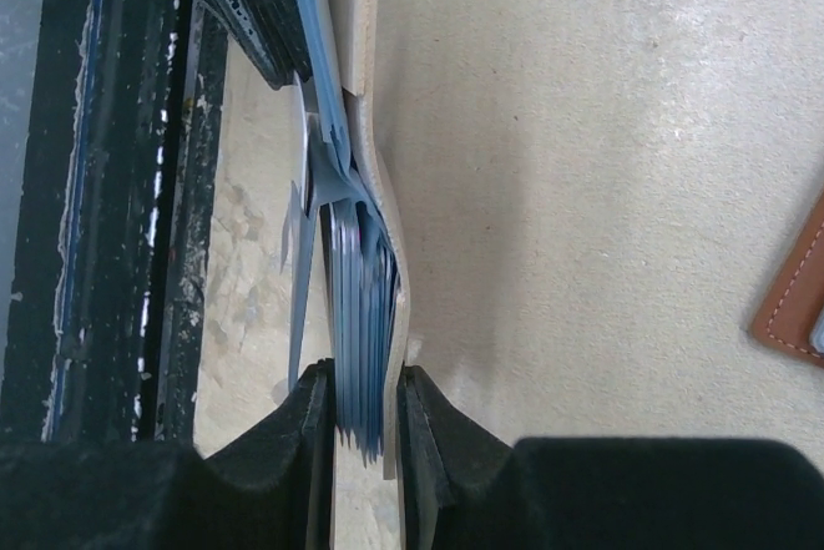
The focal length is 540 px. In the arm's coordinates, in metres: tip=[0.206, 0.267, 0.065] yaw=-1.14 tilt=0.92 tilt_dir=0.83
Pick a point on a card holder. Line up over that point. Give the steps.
Card holder: at (794, 303)
Going straight down, the gripper lands at: (442, 367)
Error right in the image ≈ 0.106 m
Error up in the image ≈ 0.023 m
Image right, in the arm's axes = (cos(yaw), sin(yaw)) = (cos(-1.14), sin(-1.14)) = (0.418, -0.909)
Image up, in the arm's axes = (-sin(yaw), cos(yaw)) = (0.909, 0.418)
Move = error right × image right + error up × image up = 0.106 × (0.418, -0.909) + 0.023 × (0.909, 0.418) = (0.065, -0.087) m
New position = tip + move = (0.206, 0.267) + (0.065, -0.087) = (0.271, 0.180) m
Distance to move = √(0.065² + (-0.087)²) = 0.109 m
Lined up before moving (within 0.02 m)? 0.109 ≥ 0.02, so no
